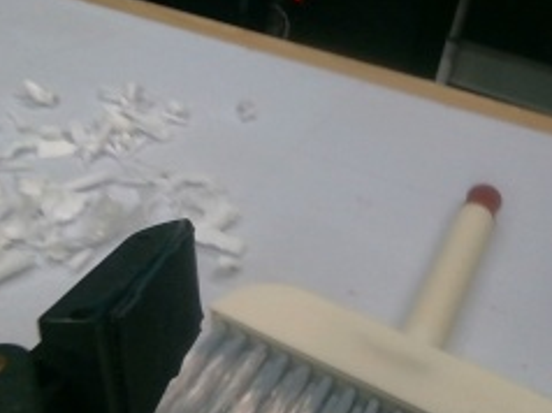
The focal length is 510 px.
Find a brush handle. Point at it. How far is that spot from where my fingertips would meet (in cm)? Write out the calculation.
Where the fingertips would meet: at (380, 263), depth ≈ 11.2 cm
Brush handle: at (432, 319), depth ≈ 23.9 cm
Ahead = object depth − fingertip depth = 23.9 − 11.2 = 12.7 cm
Right of the fingertips ≈ 3.5 cm
Down from the fingertips ≈ 3.4 cm
Distance = √(ahead² + right² + down²) = √(12.7² + 3.5² + 3.4²) = 13.6 cm
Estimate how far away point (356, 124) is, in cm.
40.0
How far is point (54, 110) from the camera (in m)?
0.35
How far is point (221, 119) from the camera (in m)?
0.37
